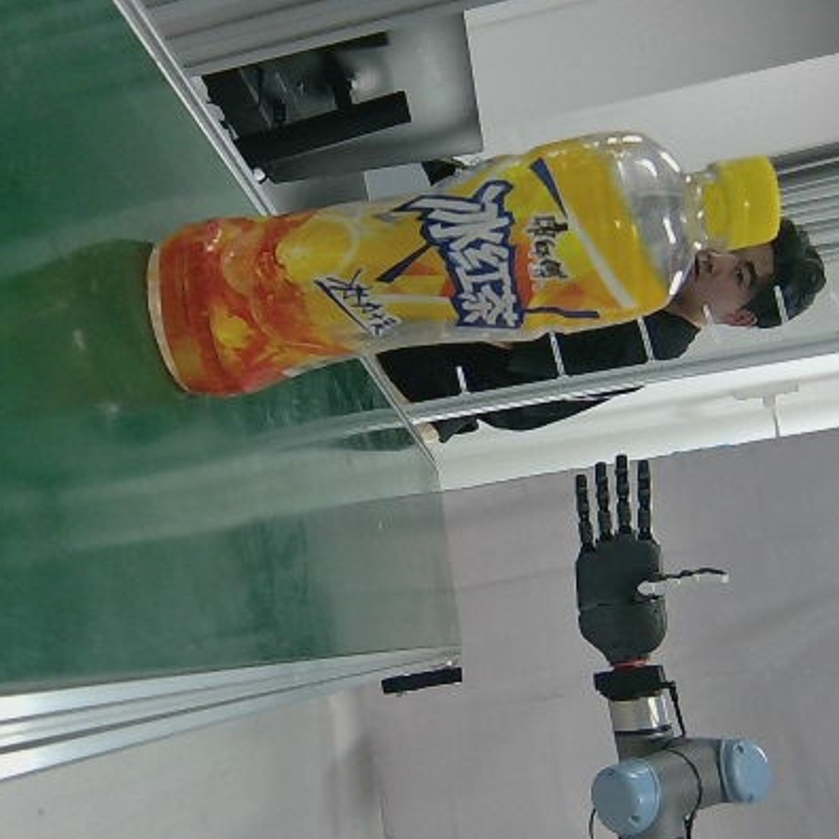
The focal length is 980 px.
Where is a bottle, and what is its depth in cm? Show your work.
Pixel: (573, 236)
Edge pixels: (449, 178), (481, 338)
Size in the image = sqrt((481 - 449)**2 + (338 - 178)**2) = 163 px
Actual size ~ 5.8 cm
Depth = focal length * actual size / size in the image = 980 * 5.8 / 163 = 34.9 cm
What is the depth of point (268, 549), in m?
0.48
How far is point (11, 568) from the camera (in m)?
0.24
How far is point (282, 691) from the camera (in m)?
0.48
